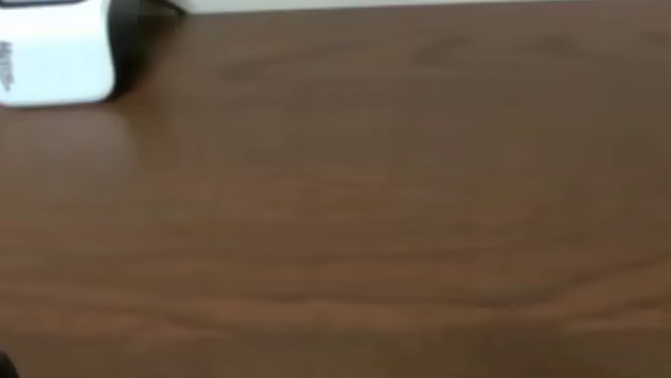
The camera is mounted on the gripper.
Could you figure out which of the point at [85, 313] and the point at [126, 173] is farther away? point at [126, 173]
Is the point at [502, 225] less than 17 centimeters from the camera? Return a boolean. False
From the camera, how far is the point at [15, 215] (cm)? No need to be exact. 42
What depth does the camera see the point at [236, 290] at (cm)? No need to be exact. 35
